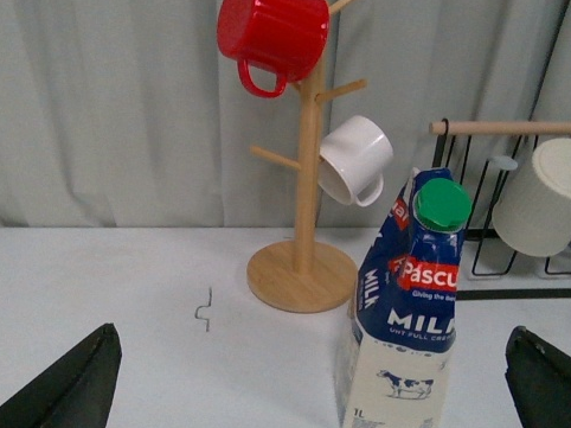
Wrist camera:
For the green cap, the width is 3 centimetres.
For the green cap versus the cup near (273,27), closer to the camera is the green cap.
